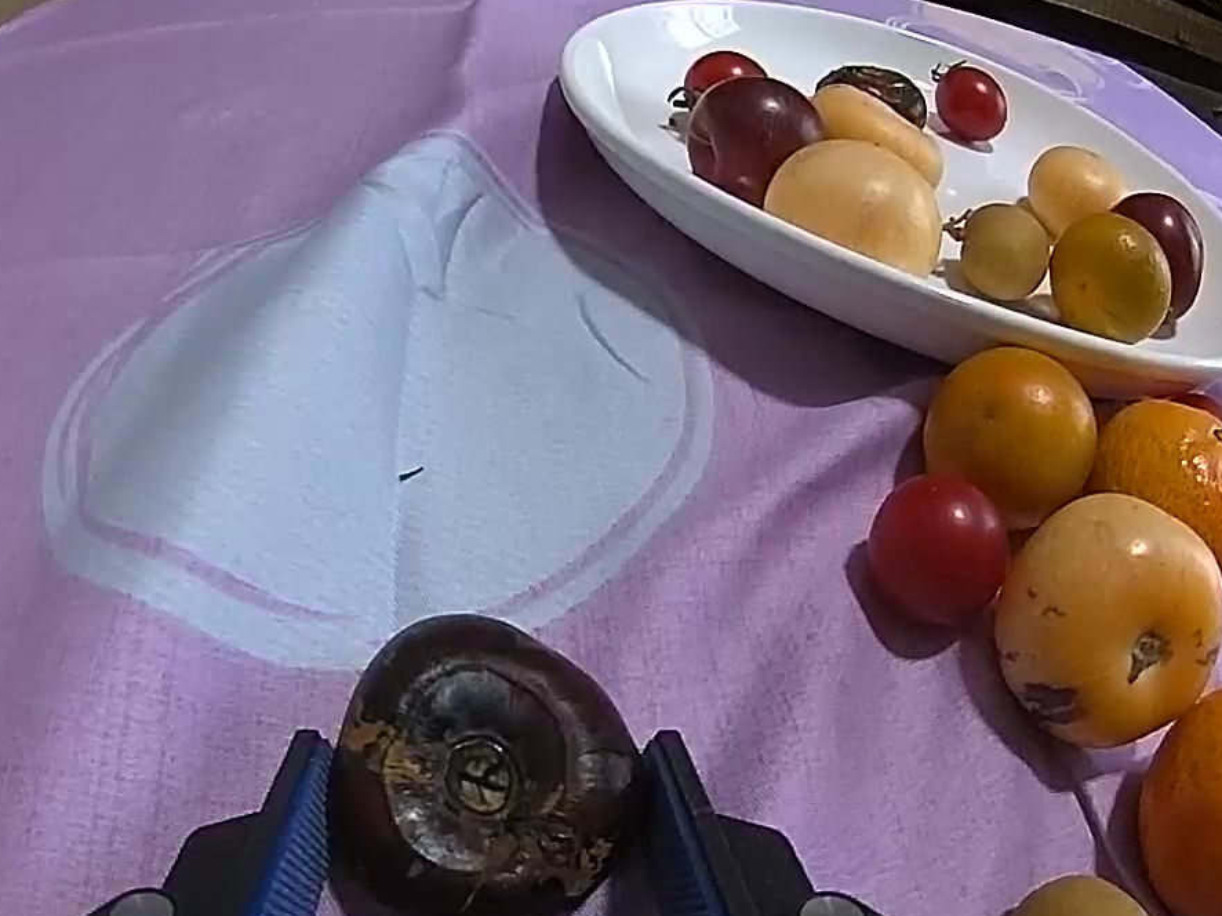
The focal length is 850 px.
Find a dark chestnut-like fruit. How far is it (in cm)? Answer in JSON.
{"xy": [483, 760], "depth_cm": 11.0}
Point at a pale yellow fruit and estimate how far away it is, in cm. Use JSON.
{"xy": [850, 195], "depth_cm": 17.2}
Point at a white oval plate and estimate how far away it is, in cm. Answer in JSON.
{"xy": [621, 69], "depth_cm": 25.8}
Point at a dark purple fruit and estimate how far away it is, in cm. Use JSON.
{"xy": [1157, 213], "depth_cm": 18.6}
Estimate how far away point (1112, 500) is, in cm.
11.8
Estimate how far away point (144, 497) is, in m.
0.145
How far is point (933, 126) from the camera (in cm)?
29.1
